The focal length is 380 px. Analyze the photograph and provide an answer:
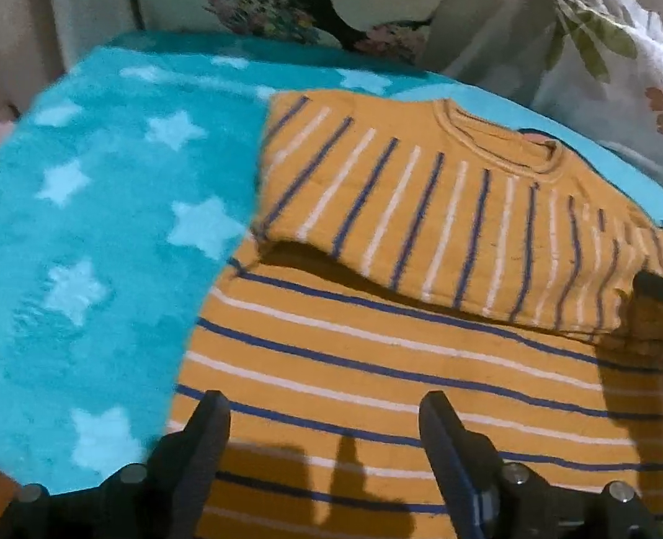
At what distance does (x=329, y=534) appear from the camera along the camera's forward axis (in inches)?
6.54

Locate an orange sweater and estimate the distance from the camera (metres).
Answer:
(392,371), 0.222 metres

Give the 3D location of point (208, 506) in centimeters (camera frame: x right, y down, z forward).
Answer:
(-6.6, 12.7, 16.9)

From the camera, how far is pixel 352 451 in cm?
19.5

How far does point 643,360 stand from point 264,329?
1.039 feet

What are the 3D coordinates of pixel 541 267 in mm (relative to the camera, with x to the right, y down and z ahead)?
(149, -4, 242)

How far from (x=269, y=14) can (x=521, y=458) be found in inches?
17.87

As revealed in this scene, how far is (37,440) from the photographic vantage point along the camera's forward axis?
0.569ft

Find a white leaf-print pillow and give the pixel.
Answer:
(660, 111)

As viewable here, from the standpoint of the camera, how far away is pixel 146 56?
374 mm

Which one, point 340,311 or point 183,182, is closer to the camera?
point 340,311

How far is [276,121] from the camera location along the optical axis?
28.7cm

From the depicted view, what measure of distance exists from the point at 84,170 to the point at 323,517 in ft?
1.08

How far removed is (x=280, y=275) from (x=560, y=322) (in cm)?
20.2

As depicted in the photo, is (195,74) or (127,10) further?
(127,10)

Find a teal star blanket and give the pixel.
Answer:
[84, 253]

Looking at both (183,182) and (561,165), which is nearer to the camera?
(183,182)

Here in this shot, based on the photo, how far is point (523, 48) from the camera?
0.38 meters

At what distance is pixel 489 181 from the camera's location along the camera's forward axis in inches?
11.21

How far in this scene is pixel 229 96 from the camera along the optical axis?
1.105 feet
